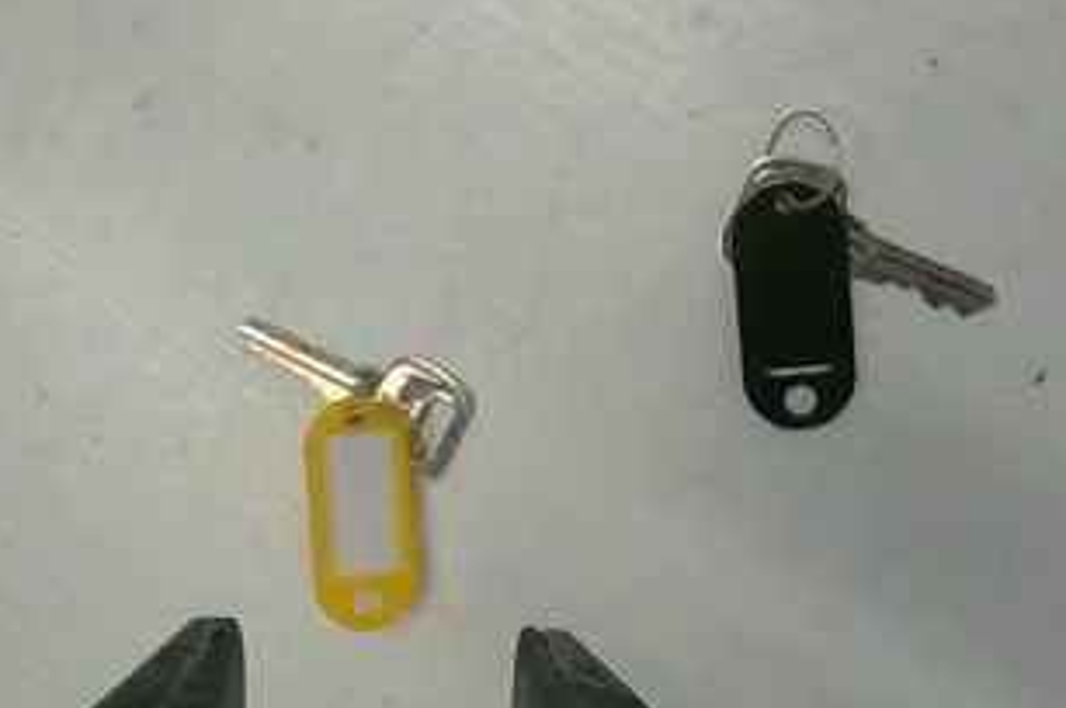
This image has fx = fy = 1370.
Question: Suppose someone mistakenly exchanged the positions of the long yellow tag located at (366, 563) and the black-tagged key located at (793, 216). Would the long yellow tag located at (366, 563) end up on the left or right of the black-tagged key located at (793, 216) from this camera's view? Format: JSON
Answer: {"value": "right"}

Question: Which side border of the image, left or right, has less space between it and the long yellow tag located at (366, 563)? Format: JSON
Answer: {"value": "left"}

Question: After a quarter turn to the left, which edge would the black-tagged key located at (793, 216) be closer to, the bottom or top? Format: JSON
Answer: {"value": "top"}

